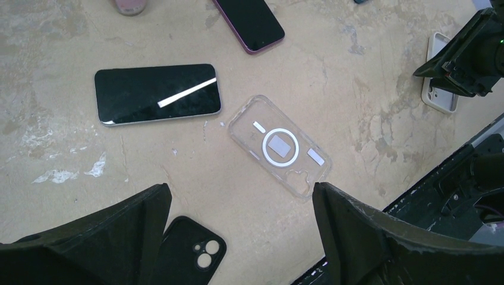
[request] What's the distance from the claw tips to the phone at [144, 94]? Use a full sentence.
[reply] Distance from the claw tips to the phone at [144, 94] is estimated at 22.7 centimeters.
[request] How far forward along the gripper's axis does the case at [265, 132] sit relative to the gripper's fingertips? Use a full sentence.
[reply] Depth-wise, along the approach, the case at [265, 132] lies in front of the fingers by 17.3 centimeters.
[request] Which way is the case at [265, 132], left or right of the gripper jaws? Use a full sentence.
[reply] With respect to the fingers, the case at [265, 132] is located on the right.
